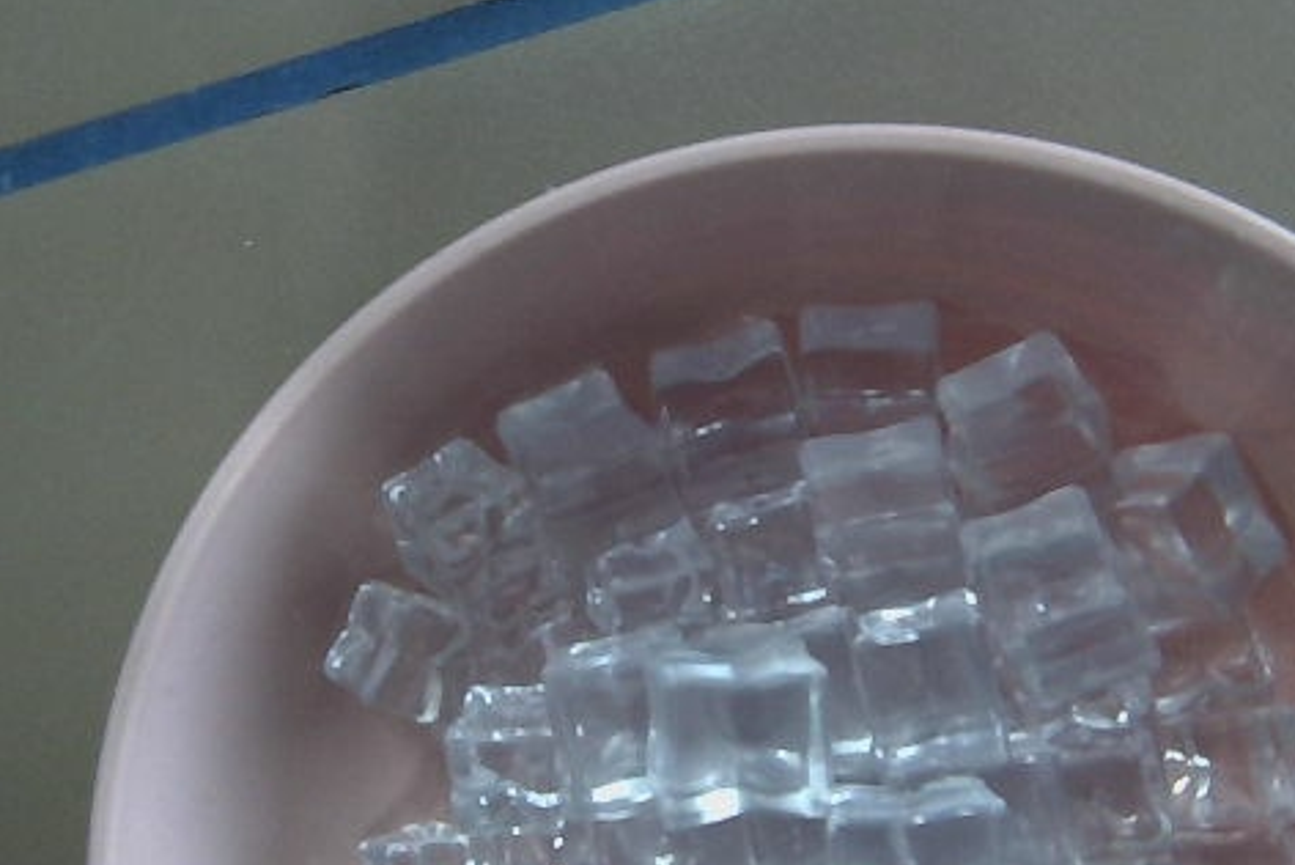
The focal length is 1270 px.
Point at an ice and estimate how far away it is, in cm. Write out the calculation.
Position in the image: (396, 652)
Endpoints: (343, 631), (460, 673)
Size in pixels = √((460 − 343)² + (673 − 631)²) = 124 px
True size ≈ 2.1 cm
Depth = focal length × true size ÷ size in pixels = 1270 × 2.1 ÷ 124 = 21.5 cm
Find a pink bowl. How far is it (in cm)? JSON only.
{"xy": [245, 775], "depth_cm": 19.7}
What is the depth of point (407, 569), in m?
0.21
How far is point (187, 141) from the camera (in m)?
0.28
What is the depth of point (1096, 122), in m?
0.25
